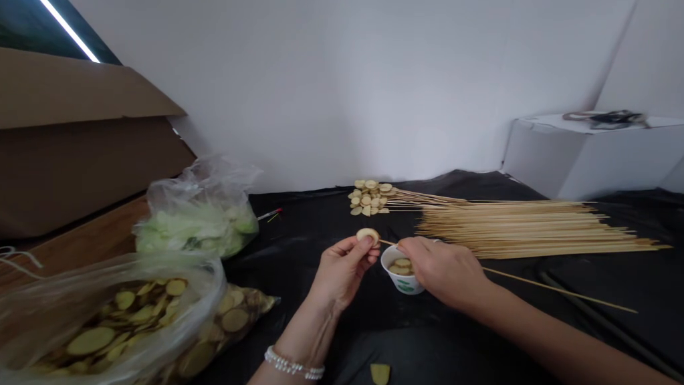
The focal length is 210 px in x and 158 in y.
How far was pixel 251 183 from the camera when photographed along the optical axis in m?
0.49

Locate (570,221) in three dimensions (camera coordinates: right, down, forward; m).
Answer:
(0.443, 0.075, 0.354)

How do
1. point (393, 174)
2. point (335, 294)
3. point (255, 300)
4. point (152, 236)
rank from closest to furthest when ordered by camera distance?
1. point (335, 294)
2. point (255, 300)
3. point (152, 236)
4. point (393, 174)

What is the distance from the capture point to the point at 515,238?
36.0cm

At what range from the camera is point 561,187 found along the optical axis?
1.365 feet

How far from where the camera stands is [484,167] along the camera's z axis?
0.64 m

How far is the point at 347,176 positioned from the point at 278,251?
36.0cm

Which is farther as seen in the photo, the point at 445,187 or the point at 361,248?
the point at 445,187

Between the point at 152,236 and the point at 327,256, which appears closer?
the point at 327,256

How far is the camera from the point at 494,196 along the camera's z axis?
499mm

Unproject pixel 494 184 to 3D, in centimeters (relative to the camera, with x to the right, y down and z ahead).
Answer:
(45.0, -3.1, 56.1)

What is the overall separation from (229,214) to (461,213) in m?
0.53

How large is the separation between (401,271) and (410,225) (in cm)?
18.1

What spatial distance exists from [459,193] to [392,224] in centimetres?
23.6

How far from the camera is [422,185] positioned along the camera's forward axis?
62.8 cm

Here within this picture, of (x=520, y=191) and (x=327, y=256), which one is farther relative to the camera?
(x=520, y=191)

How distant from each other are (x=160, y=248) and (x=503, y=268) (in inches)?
22.48

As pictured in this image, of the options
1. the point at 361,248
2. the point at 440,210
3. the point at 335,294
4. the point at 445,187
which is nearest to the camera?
the point at 335,294

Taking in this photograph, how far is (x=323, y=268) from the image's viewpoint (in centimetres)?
28.0

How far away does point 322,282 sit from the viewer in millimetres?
265

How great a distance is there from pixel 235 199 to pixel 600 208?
77.0cm

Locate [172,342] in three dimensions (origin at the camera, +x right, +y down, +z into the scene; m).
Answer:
(-0.167, 0.199, 0.238)

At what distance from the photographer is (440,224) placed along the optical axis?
437 mm
